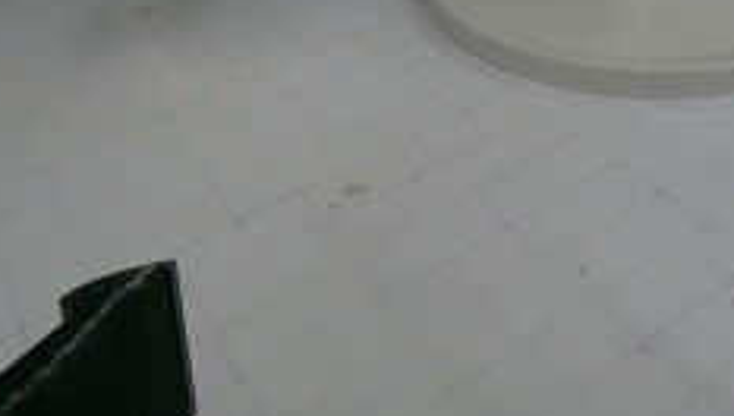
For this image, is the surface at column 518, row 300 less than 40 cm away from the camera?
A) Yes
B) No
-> A)
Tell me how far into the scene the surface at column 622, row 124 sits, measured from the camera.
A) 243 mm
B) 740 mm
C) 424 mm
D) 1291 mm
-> A)
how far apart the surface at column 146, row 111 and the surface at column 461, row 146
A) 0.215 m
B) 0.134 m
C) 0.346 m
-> B)
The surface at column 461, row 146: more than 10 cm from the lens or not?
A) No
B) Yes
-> B)
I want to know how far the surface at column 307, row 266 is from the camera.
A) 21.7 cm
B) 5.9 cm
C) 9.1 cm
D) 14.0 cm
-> A)
